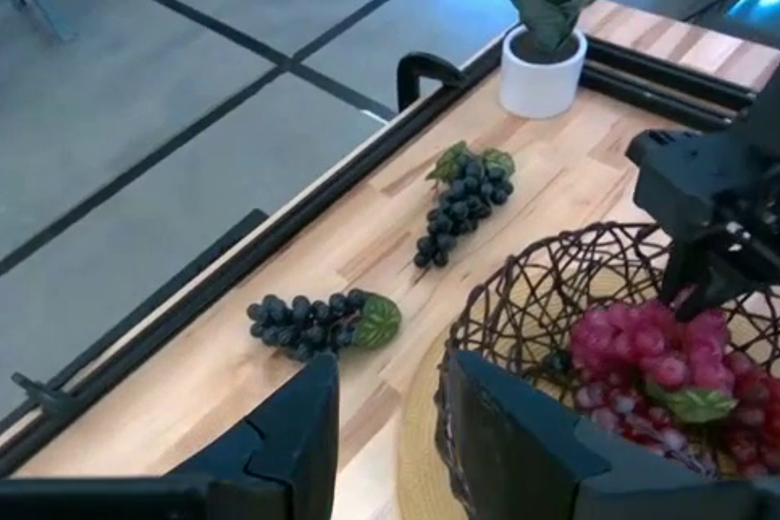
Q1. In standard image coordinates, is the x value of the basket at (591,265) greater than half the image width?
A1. Yes

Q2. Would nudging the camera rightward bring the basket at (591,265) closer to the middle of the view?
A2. Yes

